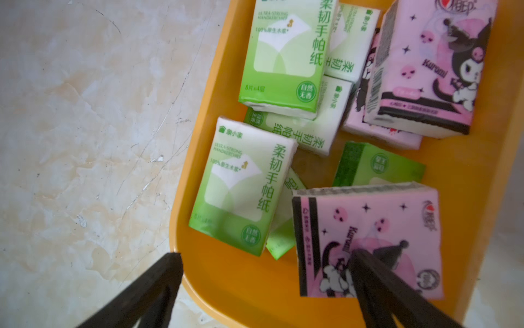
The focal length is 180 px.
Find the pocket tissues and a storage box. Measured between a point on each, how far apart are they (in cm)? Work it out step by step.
Pocket tissues: at (243, 185), depth ≈ 12.0 cm
Storage box: at (240, 283), depth ≈ 13.1 cm
Offset in the image plane ≈ 6.7 cm
Depth offset = 13.1 - 12.0 = 1.1 cm
Straight-line distance = sqrt(offset in the image plane^2 + depth offset^2) = sqrt(6.7^2 + 1.1^2) = 6.8 cm
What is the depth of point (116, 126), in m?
0.211
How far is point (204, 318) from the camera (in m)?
0.182
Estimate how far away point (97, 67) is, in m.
0.219
